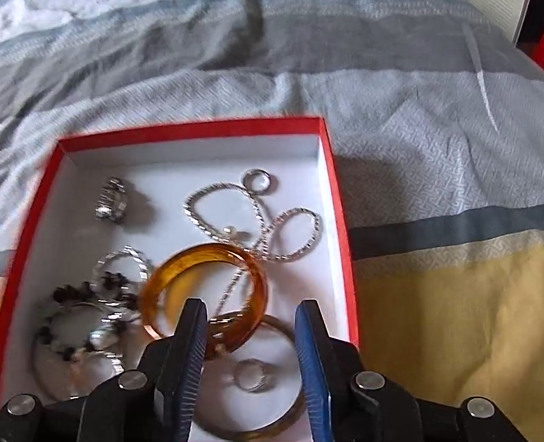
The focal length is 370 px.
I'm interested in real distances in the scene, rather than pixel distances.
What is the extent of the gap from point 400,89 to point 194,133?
201 mm

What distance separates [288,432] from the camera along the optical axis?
0.173m

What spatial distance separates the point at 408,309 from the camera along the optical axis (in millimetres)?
209

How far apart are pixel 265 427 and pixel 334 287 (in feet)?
0.300

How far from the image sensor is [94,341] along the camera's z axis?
0.645ft

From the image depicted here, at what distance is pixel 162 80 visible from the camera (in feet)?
1.053

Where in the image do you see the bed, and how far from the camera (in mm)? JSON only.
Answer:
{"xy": [243, 46], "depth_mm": 371}

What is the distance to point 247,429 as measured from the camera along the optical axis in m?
0.176

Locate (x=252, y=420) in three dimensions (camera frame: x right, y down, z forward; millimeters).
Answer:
(-9, 107, 179)

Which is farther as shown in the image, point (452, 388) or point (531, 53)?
point (531, 53)

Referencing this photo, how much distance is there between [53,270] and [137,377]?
0.192 meters

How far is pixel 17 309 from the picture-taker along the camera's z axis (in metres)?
0.190

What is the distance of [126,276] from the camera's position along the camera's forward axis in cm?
22.6

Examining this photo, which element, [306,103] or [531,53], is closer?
[306,103]

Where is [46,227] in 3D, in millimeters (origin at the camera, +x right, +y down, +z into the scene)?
(-161, 5, 231)

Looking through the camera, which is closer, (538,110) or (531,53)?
(538,110)

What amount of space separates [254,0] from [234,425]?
508mm

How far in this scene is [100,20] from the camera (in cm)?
46.7
